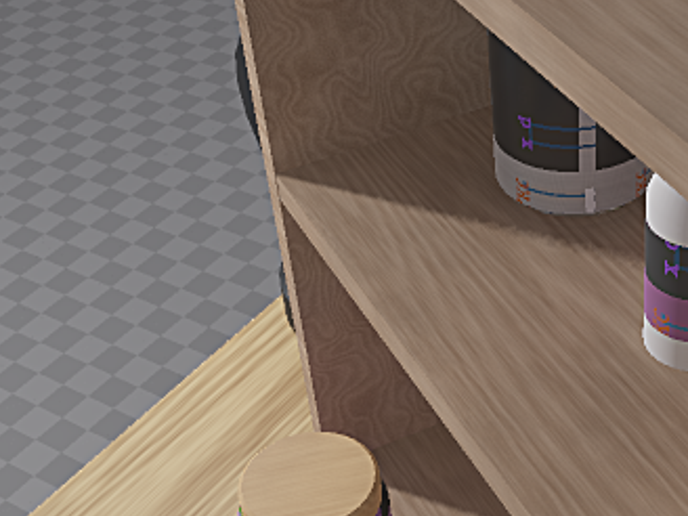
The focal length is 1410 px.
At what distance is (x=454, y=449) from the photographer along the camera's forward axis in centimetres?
81.7

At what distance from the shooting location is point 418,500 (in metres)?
0.788

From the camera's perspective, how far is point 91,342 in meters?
2.201

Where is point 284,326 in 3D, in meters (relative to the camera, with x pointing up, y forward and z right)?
(-0.046, 0.956, -0.040)

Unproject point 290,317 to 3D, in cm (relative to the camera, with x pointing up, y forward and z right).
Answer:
(-4.0, 93.9, -3.5)

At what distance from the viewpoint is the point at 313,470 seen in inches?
25.70

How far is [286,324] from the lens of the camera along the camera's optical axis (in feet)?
3.140

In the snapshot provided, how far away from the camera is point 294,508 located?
2.084 ft

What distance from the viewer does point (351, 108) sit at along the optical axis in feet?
2.280

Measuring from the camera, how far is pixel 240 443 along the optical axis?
0.869 meters

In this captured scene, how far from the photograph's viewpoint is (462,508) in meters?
0.779
